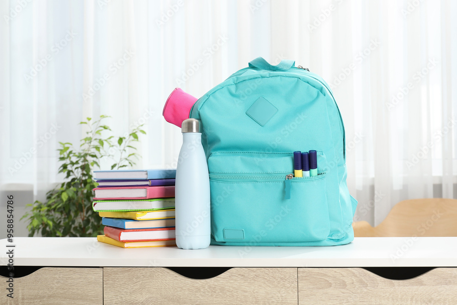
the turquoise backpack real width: 28.8 cm.
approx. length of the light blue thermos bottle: 26.3 cm.
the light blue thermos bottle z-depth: 105.2 cm.
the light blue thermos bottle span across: 6.8 cm.
